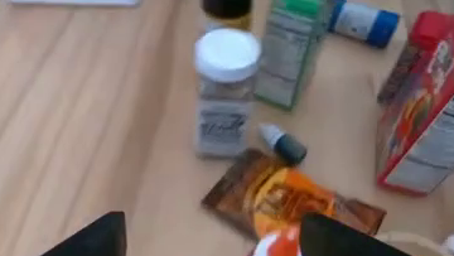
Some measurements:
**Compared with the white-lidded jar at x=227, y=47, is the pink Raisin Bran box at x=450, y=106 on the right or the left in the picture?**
Right

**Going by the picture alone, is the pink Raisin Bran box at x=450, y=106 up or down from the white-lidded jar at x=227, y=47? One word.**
Down

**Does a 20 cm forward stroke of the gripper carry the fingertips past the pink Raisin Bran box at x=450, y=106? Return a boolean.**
True

